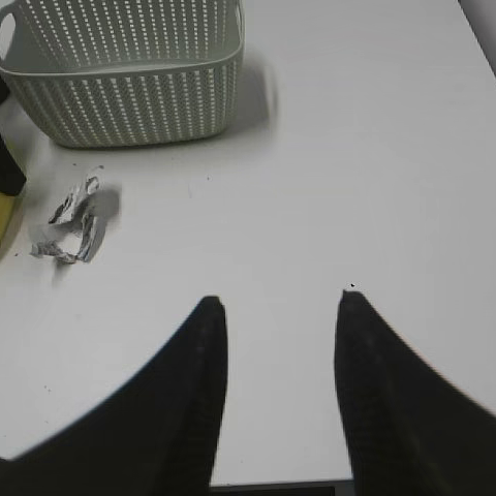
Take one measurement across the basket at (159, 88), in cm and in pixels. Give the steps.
True size ≈ 18.5 cm
Edge pixels: (1, 73), (239, 73)
Apparent size = 239 − 1 = 238 px
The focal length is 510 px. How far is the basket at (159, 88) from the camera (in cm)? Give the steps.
Depth = focal length × true size / apparent size = 510 × 18.5 / 238 = 39.6 cm
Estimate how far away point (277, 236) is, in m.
0.414
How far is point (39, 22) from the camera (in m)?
0.487
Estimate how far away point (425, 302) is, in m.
0.380
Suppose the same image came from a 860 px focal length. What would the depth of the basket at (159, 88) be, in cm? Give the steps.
Depth = focal length × true size / apparent size = 860 × 18.5 / 238 = 66.8 cm
